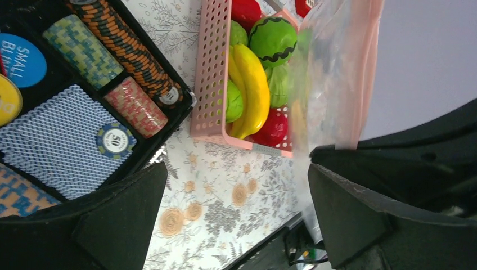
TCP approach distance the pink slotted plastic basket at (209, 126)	0.150 m
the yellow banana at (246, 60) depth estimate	0.346 m
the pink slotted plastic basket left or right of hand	Left
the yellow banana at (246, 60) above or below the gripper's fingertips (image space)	Above
